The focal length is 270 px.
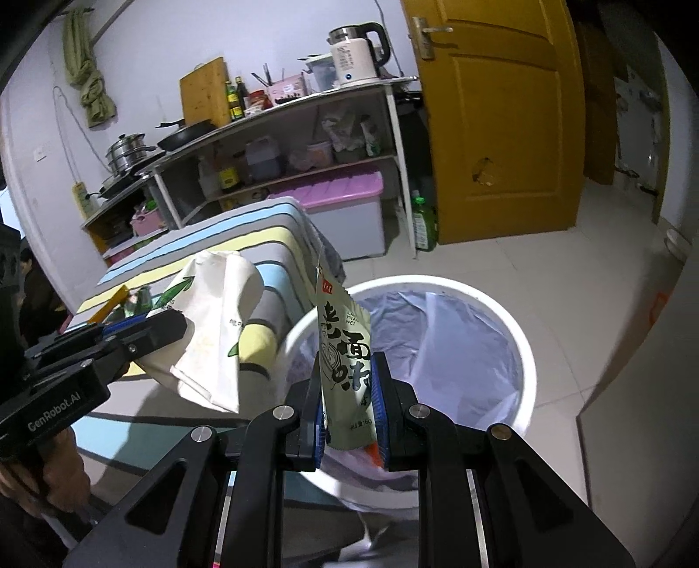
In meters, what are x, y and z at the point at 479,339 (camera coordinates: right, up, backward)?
(0.144, -0.050, -0.265)

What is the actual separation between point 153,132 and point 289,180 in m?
0.988

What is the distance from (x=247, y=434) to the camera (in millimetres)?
65

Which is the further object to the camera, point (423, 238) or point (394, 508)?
point (423, 238)

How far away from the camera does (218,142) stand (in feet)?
3.497

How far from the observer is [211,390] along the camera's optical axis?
12.1cm

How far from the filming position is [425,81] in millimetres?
695

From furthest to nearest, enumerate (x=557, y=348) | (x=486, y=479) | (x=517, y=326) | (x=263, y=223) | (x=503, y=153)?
1. (x=503, y=153)
2. (x=557, y=348)
3. (x=263, y=223)
4. (x=517, y=326)
5. (x=486, y=479)

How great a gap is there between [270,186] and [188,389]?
4.256ft

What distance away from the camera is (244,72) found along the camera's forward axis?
92.6 centimetres

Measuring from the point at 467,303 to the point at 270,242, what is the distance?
0.268 meters

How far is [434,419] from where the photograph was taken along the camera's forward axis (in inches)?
2.85

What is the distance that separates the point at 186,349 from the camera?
13.0 centimetres

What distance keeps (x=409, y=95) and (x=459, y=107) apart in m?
0.376

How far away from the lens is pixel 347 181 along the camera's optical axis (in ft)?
3.545

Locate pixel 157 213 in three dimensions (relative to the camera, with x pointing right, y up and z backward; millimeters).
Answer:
(-871, 365, -965)

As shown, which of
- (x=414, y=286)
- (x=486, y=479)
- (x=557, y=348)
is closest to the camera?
(x=486, y=479)

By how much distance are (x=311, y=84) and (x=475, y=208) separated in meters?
0.878

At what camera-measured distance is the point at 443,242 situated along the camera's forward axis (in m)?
1.134

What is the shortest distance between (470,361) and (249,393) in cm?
23.6

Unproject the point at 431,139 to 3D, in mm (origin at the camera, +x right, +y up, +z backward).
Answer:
(310, 570, -845)

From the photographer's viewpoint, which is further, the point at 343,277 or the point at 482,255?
the point at 482,255

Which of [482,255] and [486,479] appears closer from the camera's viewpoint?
[486,479]
